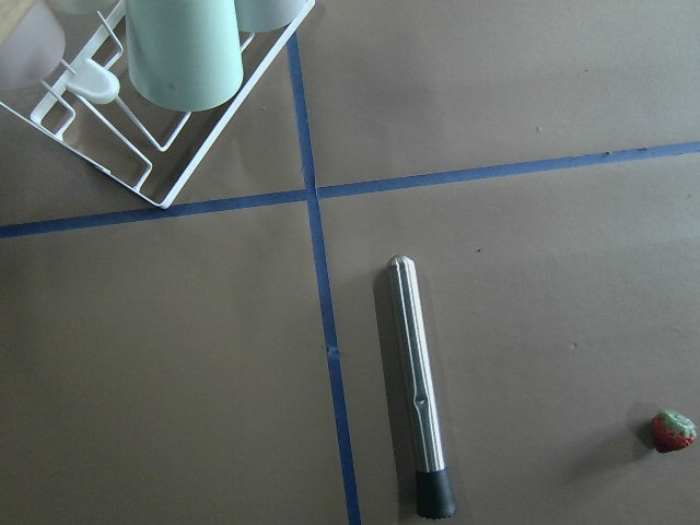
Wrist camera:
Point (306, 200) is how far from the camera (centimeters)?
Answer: 43.1 cm
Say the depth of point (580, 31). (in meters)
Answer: 0.457 m
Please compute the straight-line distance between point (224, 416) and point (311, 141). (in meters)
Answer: 0.239 m
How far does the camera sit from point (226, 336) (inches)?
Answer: 16.5 in
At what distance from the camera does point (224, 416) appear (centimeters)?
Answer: 41.3 cm
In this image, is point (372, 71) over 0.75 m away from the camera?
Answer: no
